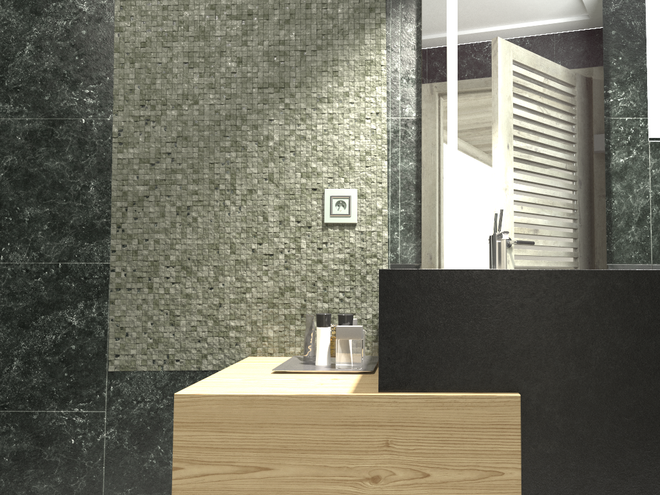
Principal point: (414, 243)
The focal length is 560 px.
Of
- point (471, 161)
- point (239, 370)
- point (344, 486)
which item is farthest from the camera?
point (471, 161)

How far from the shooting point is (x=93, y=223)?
212cm

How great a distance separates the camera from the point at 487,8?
211cm

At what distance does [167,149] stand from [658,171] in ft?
6.09

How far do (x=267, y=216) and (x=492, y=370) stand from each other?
1080mm

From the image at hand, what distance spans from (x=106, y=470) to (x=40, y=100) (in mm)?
1412

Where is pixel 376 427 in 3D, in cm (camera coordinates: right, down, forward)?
(-10, 47, 144)

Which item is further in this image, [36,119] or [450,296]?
[36,119]

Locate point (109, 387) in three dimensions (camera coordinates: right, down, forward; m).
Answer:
(-1.13, 0.54, 2.09)

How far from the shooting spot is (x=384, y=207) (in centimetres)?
212

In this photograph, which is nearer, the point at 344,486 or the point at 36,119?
the point at 344,486

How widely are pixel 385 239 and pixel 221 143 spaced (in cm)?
72

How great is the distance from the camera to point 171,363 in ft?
6.86

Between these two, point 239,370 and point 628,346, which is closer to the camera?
point 628,346

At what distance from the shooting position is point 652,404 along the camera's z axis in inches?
57.8

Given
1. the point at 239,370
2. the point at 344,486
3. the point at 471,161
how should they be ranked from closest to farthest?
1. the point at 344,486
2. the point at 239,370
3. the point at 471,161

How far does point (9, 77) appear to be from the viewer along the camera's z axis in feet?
7.07

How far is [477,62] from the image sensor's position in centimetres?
210

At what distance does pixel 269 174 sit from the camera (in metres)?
2.13

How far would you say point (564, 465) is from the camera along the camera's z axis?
4.79 feet

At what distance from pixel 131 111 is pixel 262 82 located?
0.51 metres

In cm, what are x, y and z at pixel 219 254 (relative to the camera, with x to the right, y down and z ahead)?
(-73, 4, 211)

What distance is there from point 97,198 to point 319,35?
1.05m
